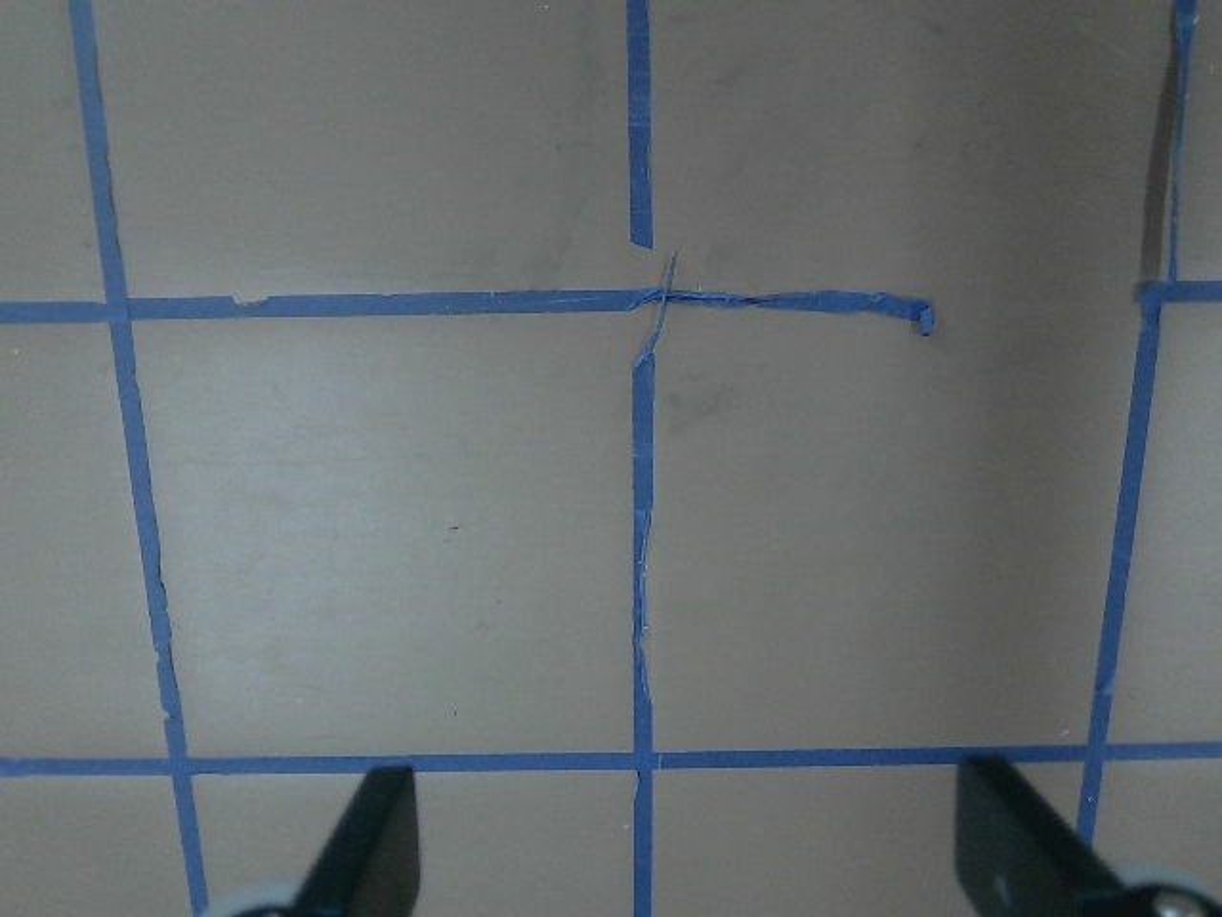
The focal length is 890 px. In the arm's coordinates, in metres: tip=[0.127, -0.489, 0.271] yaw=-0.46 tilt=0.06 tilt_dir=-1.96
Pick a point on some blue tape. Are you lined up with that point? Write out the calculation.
Blue tape: at (642, 167)
Spot straight below the gripper: (641, 487)
Offset right in the picture ~ 0.003 m
Offset up in the picture ~ 0.148 m
Picture right, in the arm's axes = (cos(yaw), sin(yaw)) = (cos(-0.46), sin(-0.46)) = (0.896, -0.444)
Picture up, in the arm's axes = (-sin(yaw), cos(yaw)) = (0.444, 0.896)
Move = offset right * picture right + offset up * picture up = 0.003 * (0.896, -0.444) + 0.148 * (0.444, 0.896) = (0.068, 0.131) m
Goal = tip + move = (0.127, -0.489) + (0.068, 0.131) = (0.195, -0.358) m
Length of the move = sqrt(0.068**2 + 0.131**2) = 0.148 m
Lined up (within 0.02 m)? 0.148 >= 0.02, so no
